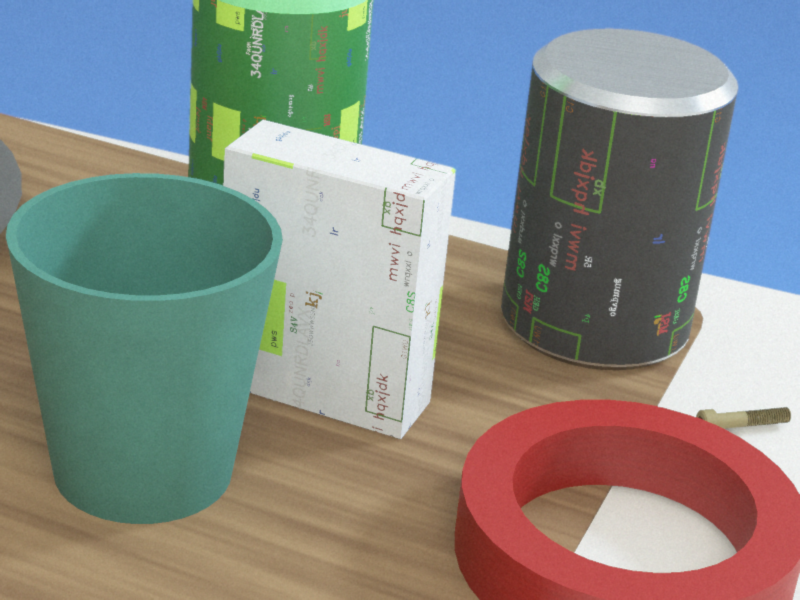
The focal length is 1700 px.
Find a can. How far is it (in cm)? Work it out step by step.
Pixel: (615, 196)
Edges: (579, 366), (643, 31)
Size in the image = √((643 − 579)² + (366 − 31)²) = 341 px
Physical size ≈ 12.7 cm
Distance = focal length × physical size ÷ size in the image = 1700 × 12.7 ÷ 341 = 63.3 cm
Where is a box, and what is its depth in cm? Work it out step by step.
Pixel: (348, 273)
Edges: (312, 411), (342, 140)
Size in the image = √((342 − 312)² + (411 − 140)²) = 273 px
Physical size ≈ 9.6 cm
Distance = focal length × physical size ÷ size in the image = 1700 × 9.6 ÷ 273 = 59.8 cm
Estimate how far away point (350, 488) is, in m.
0.557
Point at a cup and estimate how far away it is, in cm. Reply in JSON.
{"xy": [143, 358], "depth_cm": 49.1}
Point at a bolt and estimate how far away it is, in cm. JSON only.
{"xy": [746, 417], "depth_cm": 60.7}
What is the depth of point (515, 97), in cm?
245.7
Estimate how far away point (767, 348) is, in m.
0.664
